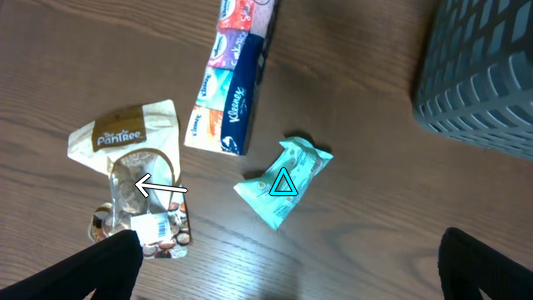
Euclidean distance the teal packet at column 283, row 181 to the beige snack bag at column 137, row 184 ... 202 mm
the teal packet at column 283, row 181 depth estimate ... 351 mm
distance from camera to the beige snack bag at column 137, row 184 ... 372 mm
